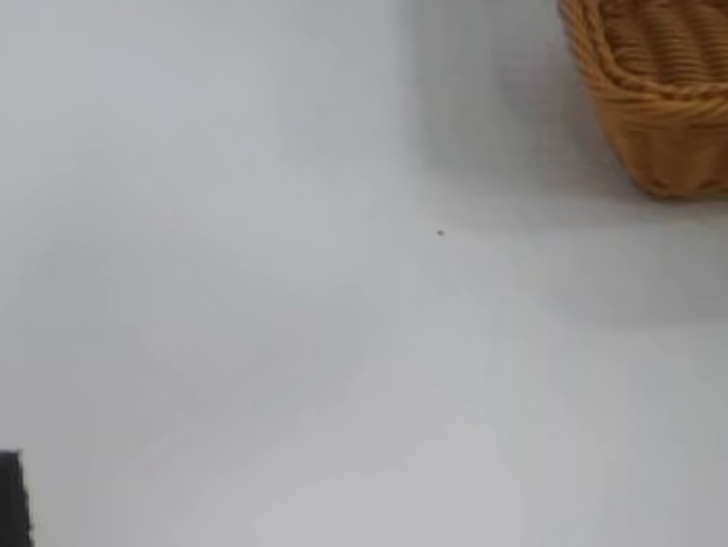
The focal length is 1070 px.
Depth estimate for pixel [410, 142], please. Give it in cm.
About 47.5 centimetres.
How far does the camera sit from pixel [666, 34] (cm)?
About 49.1 centimetres.
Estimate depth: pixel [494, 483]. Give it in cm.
About 36.4 centimetres.
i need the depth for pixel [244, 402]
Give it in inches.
About 15.4 inches.
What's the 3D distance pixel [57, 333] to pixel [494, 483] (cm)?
About 17.7 centimetres.
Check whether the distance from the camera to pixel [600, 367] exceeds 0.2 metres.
Yep.
